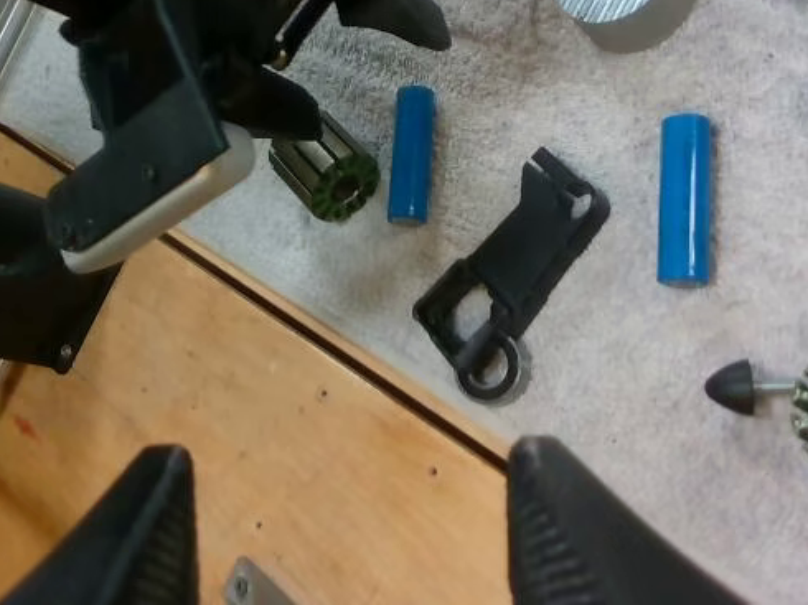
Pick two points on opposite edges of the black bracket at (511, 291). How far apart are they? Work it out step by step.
Actual size ≈ 9.3 cm
Endpoints: (452, 367), (593, 186)
Apparent size = √((593 − 452)² + (367 − 186)²) = 229 px
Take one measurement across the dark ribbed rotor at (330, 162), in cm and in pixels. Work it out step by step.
Actual size ≈ 3.9 cm
Endpoints: (296, 193), (356, 140)
Apparent size = √((356 − 296)² + (193 − 140)²) = 80 px
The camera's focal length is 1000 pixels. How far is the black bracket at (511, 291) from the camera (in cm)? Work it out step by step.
Distance = focal length × actual size ÷ apparent size = 1000 × 9.3 ÷ 229 = 40.6 cm
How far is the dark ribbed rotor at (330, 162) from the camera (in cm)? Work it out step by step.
Distance = focal length × actual size ÷ apparent size = 1000 × 3.9 ÷ 80 = 48.8 cm
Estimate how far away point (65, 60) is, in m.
0.691
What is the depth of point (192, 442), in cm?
51.9
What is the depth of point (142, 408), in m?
0.550
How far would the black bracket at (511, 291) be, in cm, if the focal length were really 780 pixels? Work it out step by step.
Distance = focal length × actual size ÷ apparent size = 780 × 9.3 ÷ 229 = 31.7 cm
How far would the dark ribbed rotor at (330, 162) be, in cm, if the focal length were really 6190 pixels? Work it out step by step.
Distance = focal length × actual size ÷ apparent size = 6190 × 3.9 ÷ 80 = 301.8 cm
